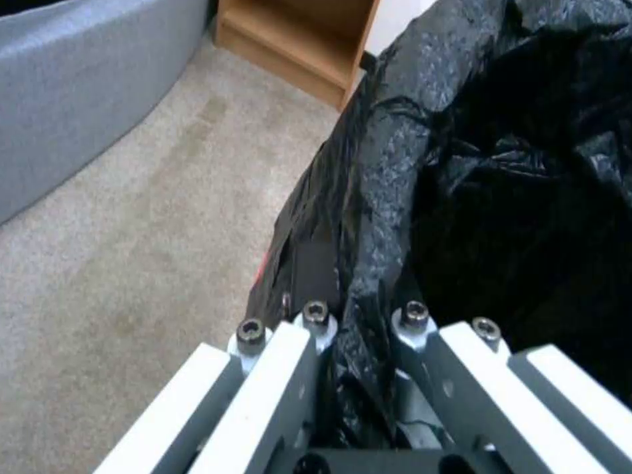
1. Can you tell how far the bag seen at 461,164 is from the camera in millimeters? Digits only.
189
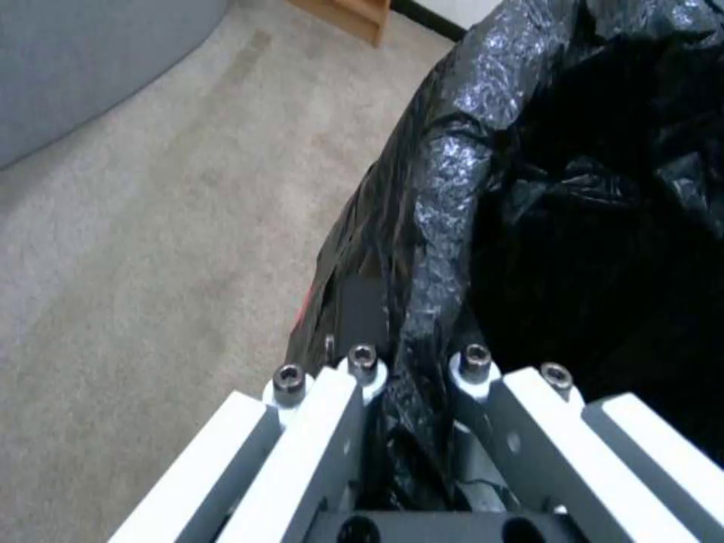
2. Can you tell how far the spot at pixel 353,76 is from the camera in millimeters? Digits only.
999
